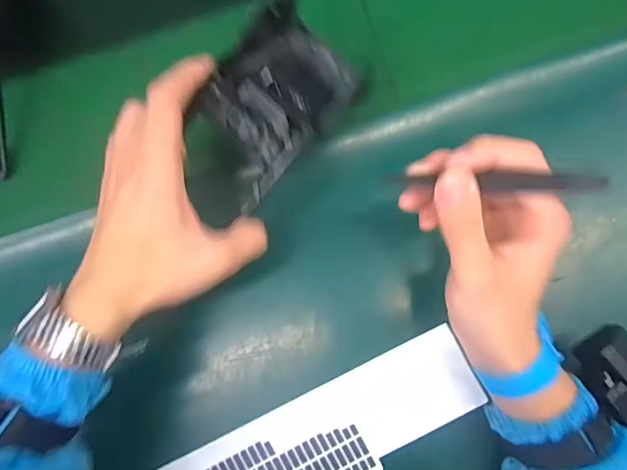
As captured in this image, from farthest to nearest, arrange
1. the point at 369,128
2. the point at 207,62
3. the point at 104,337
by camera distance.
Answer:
the point at 369,128 → the point at 207,62 → the point at 104,337

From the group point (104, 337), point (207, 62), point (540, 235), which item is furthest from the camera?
point (207, 62)

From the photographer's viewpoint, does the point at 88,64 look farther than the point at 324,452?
Yes

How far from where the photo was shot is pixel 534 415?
0.268 meters

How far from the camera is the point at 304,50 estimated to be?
339mm

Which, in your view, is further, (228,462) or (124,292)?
(228,462)

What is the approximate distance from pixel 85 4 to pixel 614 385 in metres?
0.548

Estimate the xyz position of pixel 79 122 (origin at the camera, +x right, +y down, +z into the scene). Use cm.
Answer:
(-20.2, -9.5, 44.1)

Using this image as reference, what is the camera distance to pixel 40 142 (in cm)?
43.2

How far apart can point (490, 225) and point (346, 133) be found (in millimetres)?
155

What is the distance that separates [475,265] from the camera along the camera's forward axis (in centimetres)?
23.5

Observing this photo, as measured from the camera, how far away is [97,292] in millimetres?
271

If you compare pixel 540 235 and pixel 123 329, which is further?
pixel 123 329

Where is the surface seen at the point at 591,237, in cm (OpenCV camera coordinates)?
(22.4, 0.3, 35.2)

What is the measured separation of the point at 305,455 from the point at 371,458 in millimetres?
52

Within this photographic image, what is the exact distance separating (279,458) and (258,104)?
0.259 m

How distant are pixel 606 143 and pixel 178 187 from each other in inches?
12.73

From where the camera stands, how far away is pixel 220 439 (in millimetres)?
354

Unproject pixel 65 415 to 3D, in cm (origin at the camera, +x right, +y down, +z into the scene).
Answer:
(-13.6, 10.1, 25.6)

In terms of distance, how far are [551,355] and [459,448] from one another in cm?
11.6

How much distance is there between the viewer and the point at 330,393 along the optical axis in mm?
350

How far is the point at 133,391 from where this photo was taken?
38.6 cm

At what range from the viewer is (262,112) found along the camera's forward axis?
0.310 metres
